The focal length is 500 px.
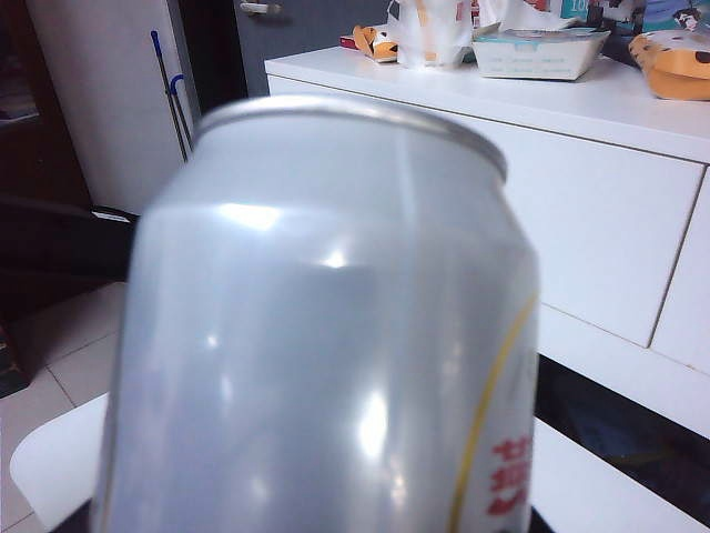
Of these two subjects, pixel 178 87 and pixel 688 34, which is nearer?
pixel 688 34

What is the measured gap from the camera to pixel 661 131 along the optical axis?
0.406 metres

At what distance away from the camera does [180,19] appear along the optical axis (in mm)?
1568

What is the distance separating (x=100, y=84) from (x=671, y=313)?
2.160 meters

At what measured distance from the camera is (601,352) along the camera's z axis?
1.751 ft

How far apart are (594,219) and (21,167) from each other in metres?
2.043

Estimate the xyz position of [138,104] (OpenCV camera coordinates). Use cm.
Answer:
(-93.6, -67.0, 212.7)

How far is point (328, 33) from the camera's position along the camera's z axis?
1308 mm

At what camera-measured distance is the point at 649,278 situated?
0.461 m

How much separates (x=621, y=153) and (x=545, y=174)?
0.249 feet

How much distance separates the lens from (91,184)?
212.2 cm

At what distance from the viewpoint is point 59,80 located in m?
1.903

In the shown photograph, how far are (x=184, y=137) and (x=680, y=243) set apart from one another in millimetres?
2190

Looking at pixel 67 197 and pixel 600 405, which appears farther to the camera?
pixel 67 197

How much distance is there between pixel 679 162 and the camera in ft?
1.321

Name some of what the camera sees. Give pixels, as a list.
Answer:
- beer can [323,334]

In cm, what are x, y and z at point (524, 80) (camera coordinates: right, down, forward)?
(18.2, -20.6, 56.6)

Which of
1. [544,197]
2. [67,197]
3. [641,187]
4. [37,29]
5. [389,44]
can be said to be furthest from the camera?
[67,197]
